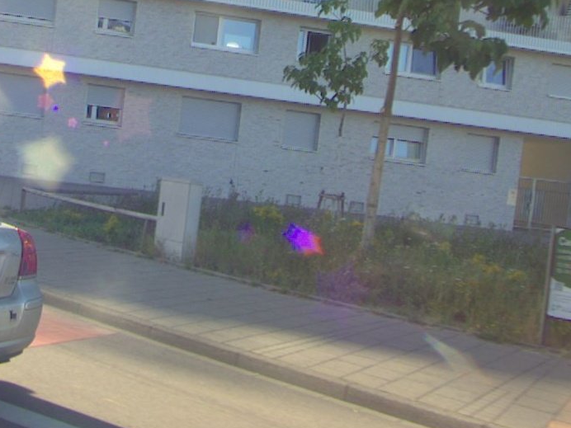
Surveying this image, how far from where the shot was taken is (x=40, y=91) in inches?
1104

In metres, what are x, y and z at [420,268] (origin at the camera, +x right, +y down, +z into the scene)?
(1.78, 0.70, 11.68)

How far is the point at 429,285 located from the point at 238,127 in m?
20.1

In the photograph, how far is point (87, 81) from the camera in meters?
28.3

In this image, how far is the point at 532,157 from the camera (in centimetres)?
3946

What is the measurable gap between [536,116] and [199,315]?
27.7 m

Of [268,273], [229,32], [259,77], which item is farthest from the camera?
[229,32]

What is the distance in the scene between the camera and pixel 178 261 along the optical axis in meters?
11.3

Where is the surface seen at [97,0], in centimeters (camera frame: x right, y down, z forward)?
(-659, -724, 2774)

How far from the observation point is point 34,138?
27900 millimetres

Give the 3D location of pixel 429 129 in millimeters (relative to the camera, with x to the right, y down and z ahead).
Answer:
(5378, -3191, 32661)

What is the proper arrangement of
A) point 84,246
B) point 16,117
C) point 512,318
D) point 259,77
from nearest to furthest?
point 512,318
point 84,246
point 16,117
point 259,77

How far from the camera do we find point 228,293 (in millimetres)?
9508

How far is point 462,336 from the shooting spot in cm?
879

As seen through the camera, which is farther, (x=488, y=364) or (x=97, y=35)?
(x=97, y=35)

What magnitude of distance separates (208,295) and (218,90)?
20.7 meters

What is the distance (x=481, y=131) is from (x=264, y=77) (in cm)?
906

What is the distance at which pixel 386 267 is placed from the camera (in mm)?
10948

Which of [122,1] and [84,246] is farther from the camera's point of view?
[122,1]

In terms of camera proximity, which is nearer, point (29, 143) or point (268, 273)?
point (268, 273)

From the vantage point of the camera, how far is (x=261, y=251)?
1168cm

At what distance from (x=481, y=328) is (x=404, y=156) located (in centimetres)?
2396

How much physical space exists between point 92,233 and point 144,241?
6.34ft
